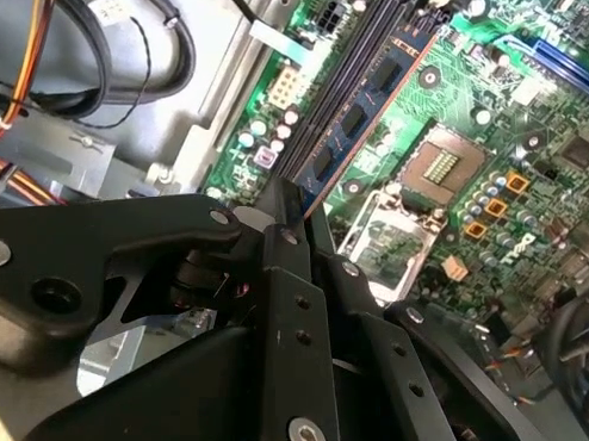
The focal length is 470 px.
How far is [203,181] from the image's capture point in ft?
0.940

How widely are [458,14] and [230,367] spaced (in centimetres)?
22.5

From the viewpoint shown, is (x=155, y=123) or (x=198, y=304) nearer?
(x=198, y=304)

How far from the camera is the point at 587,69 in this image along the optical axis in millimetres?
252

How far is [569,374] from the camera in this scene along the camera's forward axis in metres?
0.261

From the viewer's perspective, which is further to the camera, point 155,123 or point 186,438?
point 155,123

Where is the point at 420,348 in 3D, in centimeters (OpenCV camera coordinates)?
(2.9, 3.0, 11.0)

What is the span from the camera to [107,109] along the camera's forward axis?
26.8cm

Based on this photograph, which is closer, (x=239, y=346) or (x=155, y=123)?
(x=239, y=346)

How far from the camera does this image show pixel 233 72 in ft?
0.859

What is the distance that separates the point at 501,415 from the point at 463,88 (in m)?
0.205

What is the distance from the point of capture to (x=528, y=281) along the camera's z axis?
330 mm

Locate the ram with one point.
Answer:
(371, 106)

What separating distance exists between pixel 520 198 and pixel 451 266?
0.059 meters

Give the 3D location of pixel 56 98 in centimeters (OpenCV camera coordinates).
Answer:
(-12.4, -6.4, 24.1)

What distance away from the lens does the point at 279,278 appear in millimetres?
99

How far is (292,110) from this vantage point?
25.0cm

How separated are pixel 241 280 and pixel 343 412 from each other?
0.145 feet
